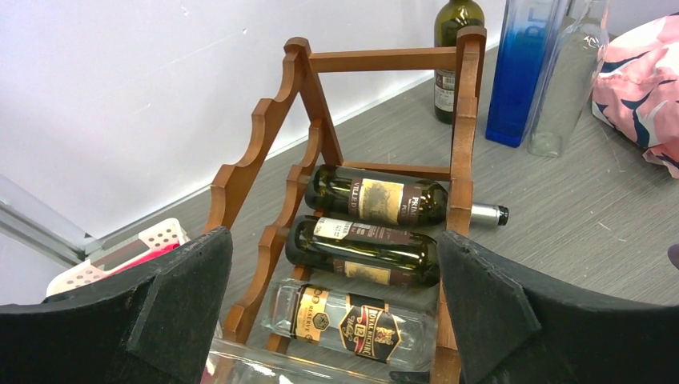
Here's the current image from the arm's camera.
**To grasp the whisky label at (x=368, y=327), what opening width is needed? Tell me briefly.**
Probably around 6.5 cm.

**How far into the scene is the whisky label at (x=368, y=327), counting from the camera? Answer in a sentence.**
I'd estimate 38.5 cm.

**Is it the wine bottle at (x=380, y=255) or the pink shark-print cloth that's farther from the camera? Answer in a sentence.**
That's the pink shark-print cloth.

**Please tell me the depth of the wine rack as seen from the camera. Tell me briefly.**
43.3 cm, roughly.

